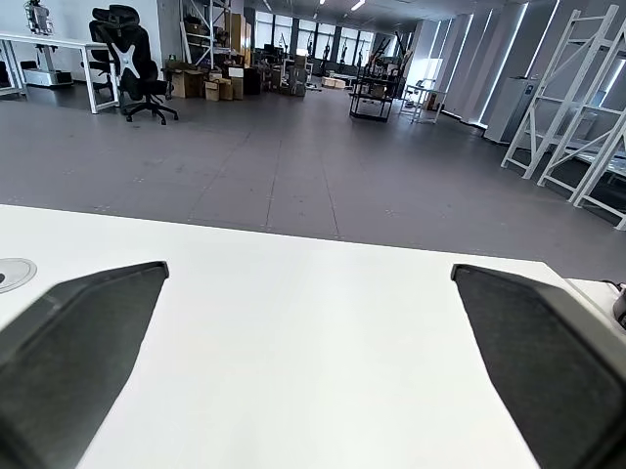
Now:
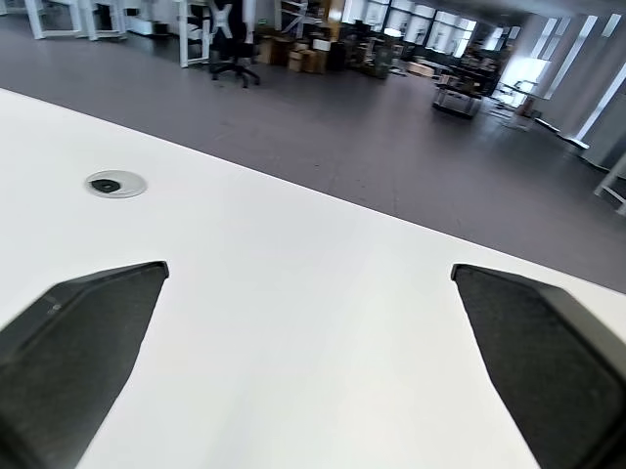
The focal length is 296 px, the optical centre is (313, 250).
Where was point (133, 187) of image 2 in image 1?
[18, 275]
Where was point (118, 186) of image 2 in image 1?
[3, 277]
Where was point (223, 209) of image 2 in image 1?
hidden
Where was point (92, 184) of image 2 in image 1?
out of view
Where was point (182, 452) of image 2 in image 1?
out of view
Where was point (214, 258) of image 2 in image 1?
hidden
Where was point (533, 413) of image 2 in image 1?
on the gripper
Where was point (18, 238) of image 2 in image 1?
out of view
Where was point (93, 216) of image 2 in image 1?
out of view
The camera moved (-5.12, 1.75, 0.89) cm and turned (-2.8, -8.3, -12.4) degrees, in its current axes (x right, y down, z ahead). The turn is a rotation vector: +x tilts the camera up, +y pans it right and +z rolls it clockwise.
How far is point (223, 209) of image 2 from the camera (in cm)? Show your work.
Same point in image 1: hidden, so can't triangulate
Depth by eye: about 34.5 cm
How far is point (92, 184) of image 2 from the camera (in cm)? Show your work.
Same point in image 1: out of view, so can't triangulate
Depth by eye: about 31.9 cm
